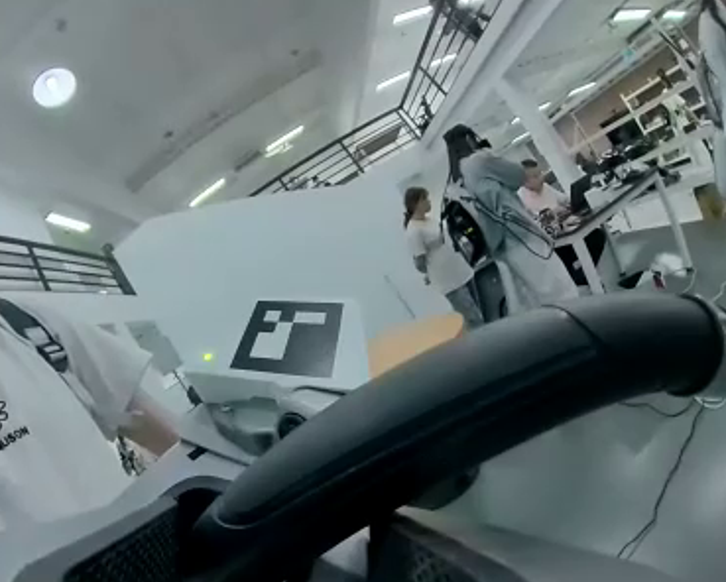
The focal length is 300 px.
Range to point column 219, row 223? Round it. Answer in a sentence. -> In camera coordinates, point column 219, row 223 has a depth of 4.2 m.
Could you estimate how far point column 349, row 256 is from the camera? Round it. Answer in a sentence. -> Looking through the camera, point column 349, row 256 is about 4.4 m away.
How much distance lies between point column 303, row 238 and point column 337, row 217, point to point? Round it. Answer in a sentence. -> The Euclidean distance from point column 303, row 238 to point column 337, row 217 measures 0.6 m.
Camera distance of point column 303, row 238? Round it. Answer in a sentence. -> Looking through the camera, point column 303, row 238 is about 4.3 m away.
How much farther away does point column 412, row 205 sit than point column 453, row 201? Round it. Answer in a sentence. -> Point column 412, row 205 sits deeper in the scene than point column 453, row 201, by 1.1 m.
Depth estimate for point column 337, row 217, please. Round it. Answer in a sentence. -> From where the picture was taken, point column 337, row 217 is about 4.4 m away.
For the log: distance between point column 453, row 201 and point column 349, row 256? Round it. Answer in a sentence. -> The Euclidean distance from point column 453, row 201 to point column 349, row 256 measures 2.7 m.
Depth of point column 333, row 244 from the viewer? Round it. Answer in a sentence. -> Looking through the camera, point column 333, row 244 is about 4.4 m away.
